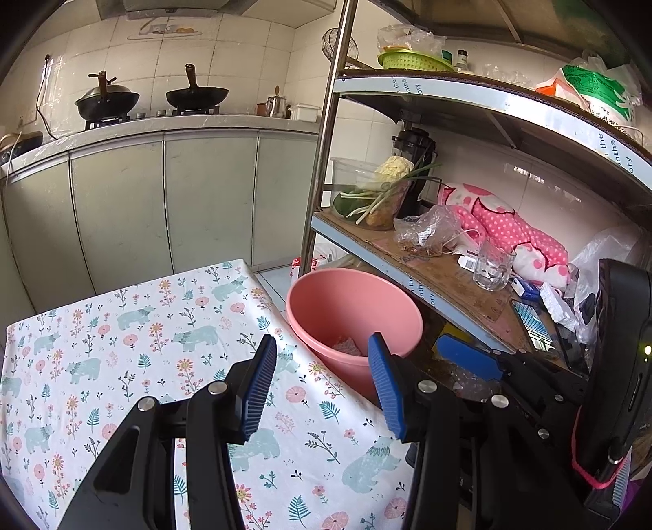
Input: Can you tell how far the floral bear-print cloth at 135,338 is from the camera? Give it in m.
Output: 0.263m.
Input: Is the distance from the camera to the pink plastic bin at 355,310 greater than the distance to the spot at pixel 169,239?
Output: Nope.
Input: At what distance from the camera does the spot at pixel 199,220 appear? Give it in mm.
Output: 928mm.
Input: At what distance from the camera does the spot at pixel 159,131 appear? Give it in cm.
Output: 63.4cm.
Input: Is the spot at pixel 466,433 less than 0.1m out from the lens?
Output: Yep.
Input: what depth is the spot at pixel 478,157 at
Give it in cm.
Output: 60.7cm.
